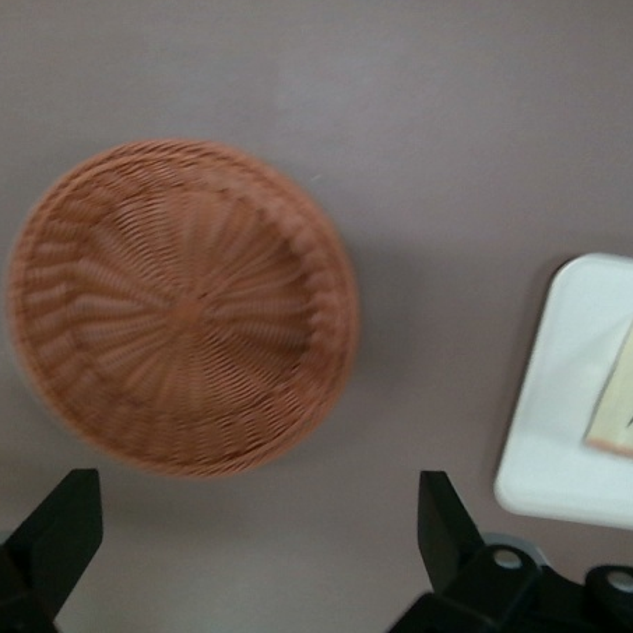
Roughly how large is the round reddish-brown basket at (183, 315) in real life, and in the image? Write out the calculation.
Real span ≈ 29.1 cm
Opposite edges: (24, 226), (343, 386)
Apparent span = √((343 - 24)² + (386 - 226)²) = 357 px
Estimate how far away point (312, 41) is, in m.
0.443
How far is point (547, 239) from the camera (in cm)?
48.3
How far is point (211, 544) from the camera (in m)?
0.573
